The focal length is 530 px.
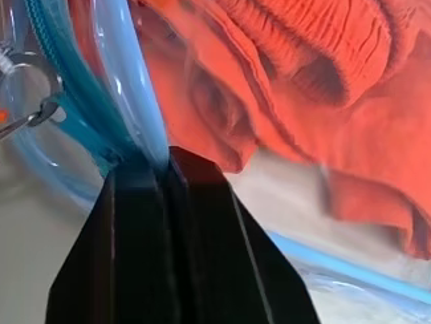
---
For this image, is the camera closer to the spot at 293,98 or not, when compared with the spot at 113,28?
No
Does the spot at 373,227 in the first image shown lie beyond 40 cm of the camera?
No
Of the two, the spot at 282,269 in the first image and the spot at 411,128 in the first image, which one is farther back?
The spot at 411,128 in the first image
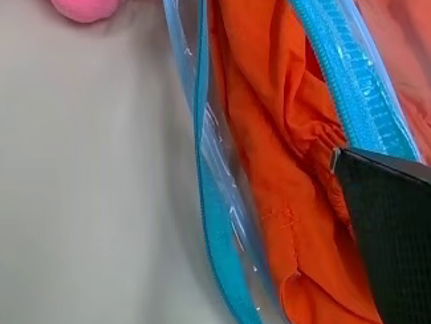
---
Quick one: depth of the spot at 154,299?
19.3 cm
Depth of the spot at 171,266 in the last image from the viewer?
20.1 cm
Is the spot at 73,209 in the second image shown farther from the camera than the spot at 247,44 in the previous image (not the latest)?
Yes
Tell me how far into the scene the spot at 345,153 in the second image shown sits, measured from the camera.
10.5 cm
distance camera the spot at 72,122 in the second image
21.9 cm
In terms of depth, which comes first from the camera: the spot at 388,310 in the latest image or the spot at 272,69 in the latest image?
The spot at 388,310 in the latest image
